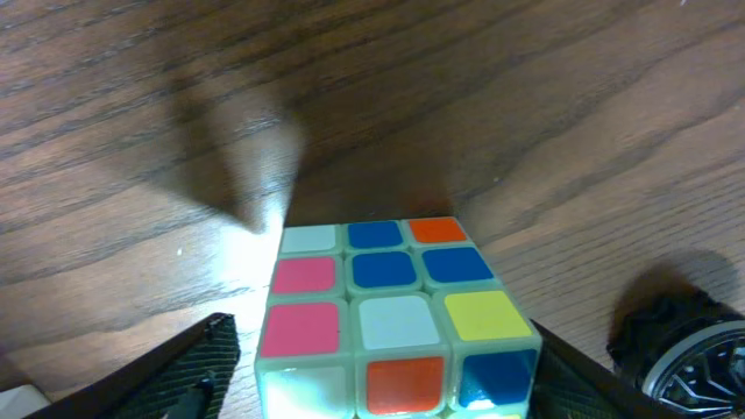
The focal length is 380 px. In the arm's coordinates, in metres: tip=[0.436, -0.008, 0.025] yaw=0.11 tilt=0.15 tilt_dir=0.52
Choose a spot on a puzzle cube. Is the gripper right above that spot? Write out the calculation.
Puzzle cube: at (402, 348)
Going straight down, the gripper lands at: (368, 346)
Gap right in the picture ~ 0.005 m
Gap up in the picture ~ 0.016 m
Picture right, in the arm's axes = (cos(yaw), sin(yaw)) = (cos(0.11), sin(0.11)) = (0.994, 0.110)
Picture up, in the arm's axes = (-sin(yaw), cos(yaw)) = (-0.110, 0.994)
Move = gap right * picture right + gap up * picture up = 0.005 * (0.994, 0.110) + 0.016 * (-0.110, 0.994) = (0.003, 0.016) m
Goal = tip + move = (0.436, -0.008) + (0.003, 0.016) = (0.439, 0.008) m
Length of the move = sqrt(0.003**2 + 0.016**2) = 0.016 m
Lined up (within 0.02 m)? 0.016 < 0.02, so yes
